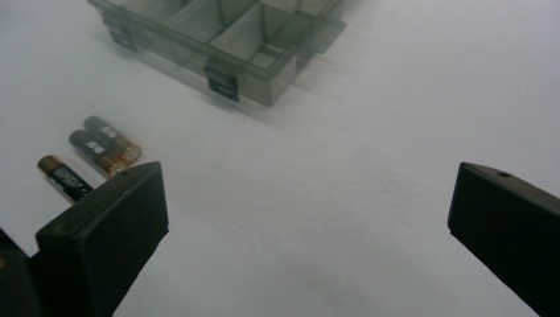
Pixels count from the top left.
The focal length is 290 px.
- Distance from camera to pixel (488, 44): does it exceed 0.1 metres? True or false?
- True.
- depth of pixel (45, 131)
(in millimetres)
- That's 225 millimetres.
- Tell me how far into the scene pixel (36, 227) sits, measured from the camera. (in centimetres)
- 18.6 centimetres, roughly.
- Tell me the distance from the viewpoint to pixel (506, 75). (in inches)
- Pixel (506, 75) sits about 9.4 inches away.
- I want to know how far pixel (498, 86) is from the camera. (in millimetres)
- It's 234 millimetres away.
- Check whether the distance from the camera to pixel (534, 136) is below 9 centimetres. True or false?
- False.
